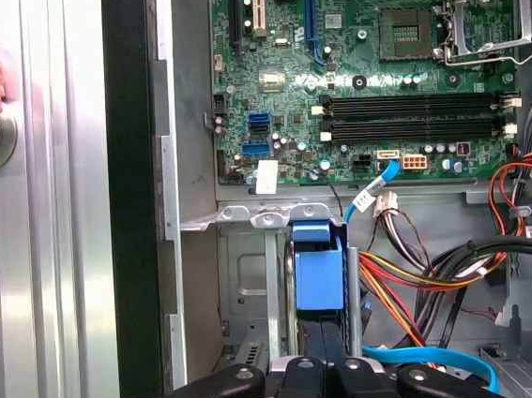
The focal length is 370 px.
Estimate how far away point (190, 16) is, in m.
0.262
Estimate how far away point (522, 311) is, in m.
0.260
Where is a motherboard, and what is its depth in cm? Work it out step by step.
Pixel: (335, 85)
Endpoints: (214, 75), (514, 75)
Size in the image = 514 - 214 = 300 px
Real size ≈ 24.3 cm
Distance from the camera = focal length * real size / size in the image = 370 * 24.3 / 300 = 30.0 cm
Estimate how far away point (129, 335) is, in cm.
15.3
